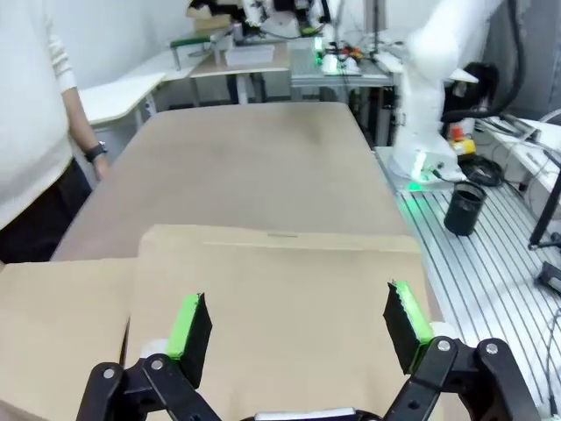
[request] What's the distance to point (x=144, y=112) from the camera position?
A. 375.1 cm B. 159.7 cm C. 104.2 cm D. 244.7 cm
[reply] B
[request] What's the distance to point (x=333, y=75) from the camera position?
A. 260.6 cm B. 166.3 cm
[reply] B
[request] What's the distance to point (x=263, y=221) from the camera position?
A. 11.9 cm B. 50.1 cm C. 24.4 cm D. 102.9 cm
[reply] B
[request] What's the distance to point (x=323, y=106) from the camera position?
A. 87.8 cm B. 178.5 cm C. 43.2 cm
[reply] A
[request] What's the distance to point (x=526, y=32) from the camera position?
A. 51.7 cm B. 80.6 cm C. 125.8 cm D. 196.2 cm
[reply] D
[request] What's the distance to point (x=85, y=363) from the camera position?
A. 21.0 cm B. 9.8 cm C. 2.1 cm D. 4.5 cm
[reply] A
